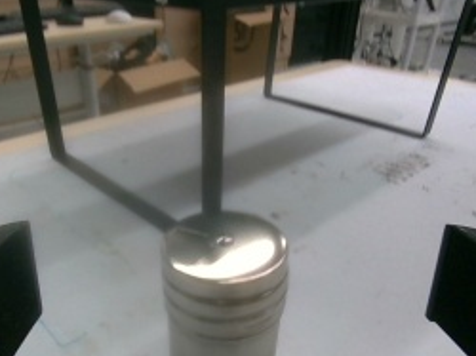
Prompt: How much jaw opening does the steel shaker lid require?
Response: 3.7 centimeters

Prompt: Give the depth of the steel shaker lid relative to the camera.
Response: 12.9 centimeters

